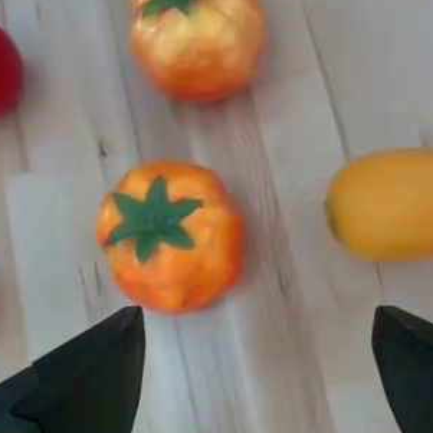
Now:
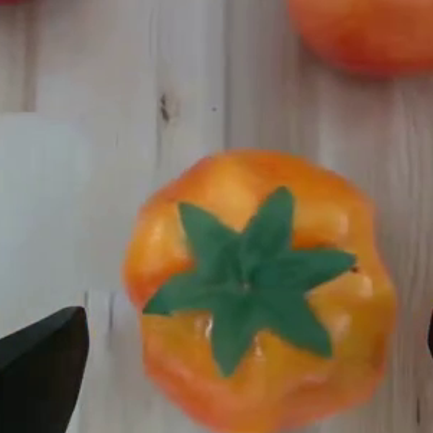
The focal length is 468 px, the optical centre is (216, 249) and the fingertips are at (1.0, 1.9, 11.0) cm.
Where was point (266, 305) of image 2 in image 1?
[160, 231]
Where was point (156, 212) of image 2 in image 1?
[105, 202]
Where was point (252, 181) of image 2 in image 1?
[146, 176]
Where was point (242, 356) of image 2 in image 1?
[150, 257]
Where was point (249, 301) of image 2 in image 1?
[152, 231]
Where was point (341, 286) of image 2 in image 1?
[199, 215]
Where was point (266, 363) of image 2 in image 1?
[165, 258]
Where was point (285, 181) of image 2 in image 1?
[162, 172]
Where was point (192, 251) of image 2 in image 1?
[122, 214]
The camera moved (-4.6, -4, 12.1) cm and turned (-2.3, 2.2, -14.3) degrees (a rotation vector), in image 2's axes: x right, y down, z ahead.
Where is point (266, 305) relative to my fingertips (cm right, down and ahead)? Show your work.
Match in image 1: (160, 231)
Lens distortion: small
Without the rotation = (160, 231) rotated by (2.3, -2.2, 14.3) degrees = (150, 197)
Shift in x = 150 - 266 = -116 px
Pixels from centre = 150 - 216 = -66 px
Depth = (focal length × move right - pixels from centre × move ahead) / shift = (468 × (-4.6) - (-66) × 12.1) / (-116) = (-2152.8 - (-798.6)) / (-116) = -1354.2 / (-116) = 11.7 cm
Right of the camera = (x - centre x) × depth / focal length = (266 - 216) × 11.7 / 468 = 1.2 cm
Down from the camera = (y - centre y) × depth / focal length = (305 - 249) × 11.7 / 468 = 1.4 cm
Offset = (right, down, depth) - fingertips = (1.2, 1.4, 11.7) - (1.0, 1.9, 11.0) = (0.2, -0.5, 0.7) cm
Between the fingers? maybe
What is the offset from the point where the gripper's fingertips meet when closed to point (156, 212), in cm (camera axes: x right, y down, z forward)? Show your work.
Match in image 1: (105, 202)
Lens distortion: small
Without the rotation = (105, 202) rotated by (2.3, -2.2, 14.3) degrees = (103, 154)
Shift in y = 154 - 212 = -58 px
Pixels from centre = 154 - 249 = -95 px
Depth = (focal length × move down - pixels from centre × move ahead) / shift = (468 × (-4) - (-95) × 12.1) / (-58) = (-1872 - (-1149.5)) / (-58) = -722.5 / (-58) = 12.5 cm
Right of the camera = (x - centre x) × depth / focal length = (156 - 216) × 12.5 / 468 = -1.6 cm
Down from the camera = (y - centre y) × depth / focal length = (212 - 249) × 12.5 / 468 = -1.0 cm
Offset = (right, down, depth) - fingertips = (-1.6, -1.0, 12.5) - (1.0, 1.9, 11.0) = (-2.6, -2.9, 1.5) cm
Between the fingers? no
